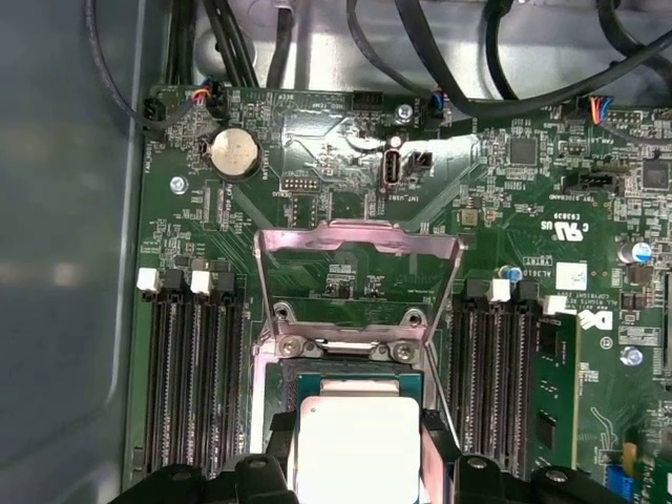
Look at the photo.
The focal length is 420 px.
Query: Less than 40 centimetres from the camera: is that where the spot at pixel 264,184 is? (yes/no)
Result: yes
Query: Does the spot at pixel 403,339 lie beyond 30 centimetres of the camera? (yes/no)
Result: no
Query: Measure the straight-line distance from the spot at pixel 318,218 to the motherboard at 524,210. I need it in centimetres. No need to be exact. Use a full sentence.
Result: Going straight from the spot at pixel 318,218 to the motherboard at 524,210 covers 9 centimetres.
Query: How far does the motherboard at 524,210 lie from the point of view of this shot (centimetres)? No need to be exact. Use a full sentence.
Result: The distance from the camera to the motherboard at 524,210 comes out to 18 centimetres.
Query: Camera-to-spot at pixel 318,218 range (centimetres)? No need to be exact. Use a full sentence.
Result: The camera sees the spot at pixel 318,218 at a depth of 18 centimetres.
